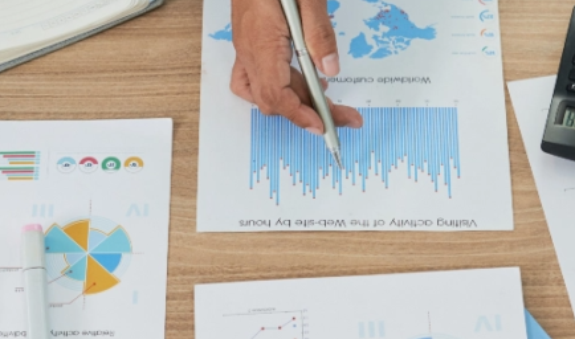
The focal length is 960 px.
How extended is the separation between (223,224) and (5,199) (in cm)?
19

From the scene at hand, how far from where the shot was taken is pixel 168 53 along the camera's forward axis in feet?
2.92

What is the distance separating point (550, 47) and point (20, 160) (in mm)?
496

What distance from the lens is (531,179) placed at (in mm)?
840

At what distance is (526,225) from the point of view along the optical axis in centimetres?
82

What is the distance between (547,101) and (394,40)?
0.15 meters

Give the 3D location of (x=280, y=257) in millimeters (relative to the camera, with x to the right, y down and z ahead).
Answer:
(-6, 74, 807)

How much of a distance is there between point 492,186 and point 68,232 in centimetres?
37

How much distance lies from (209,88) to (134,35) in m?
0.09

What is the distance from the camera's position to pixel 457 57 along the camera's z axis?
889mm

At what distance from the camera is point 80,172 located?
0.84 m

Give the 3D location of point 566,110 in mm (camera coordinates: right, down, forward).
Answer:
(243, -52, 844)

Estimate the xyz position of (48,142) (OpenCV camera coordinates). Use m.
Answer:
(-0.21, -0.02, 0.85)

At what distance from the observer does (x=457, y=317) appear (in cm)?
78

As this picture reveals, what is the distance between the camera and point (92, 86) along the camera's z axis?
2.87 feet

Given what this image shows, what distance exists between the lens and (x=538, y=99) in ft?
2.85

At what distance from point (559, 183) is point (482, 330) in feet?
0.50

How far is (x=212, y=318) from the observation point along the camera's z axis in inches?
30.8
